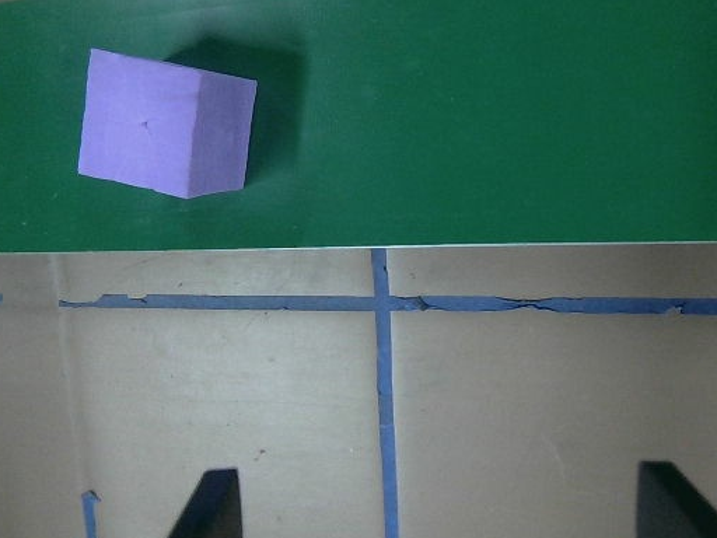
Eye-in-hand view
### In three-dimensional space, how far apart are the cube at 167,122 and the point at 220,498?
21.8 centimeters.

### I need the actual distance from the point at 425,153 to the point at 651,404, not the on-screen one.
21.4 centimeters.

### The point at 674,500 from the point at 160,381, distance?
42.3 centimeters.

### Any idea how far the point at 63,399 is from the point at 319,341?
22.2 centimeters.

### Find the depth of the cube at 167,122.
30.8 centimeters.

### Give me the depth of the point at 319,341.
44.8 centimeters.

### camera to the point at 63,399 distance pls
52.0 centimeters.

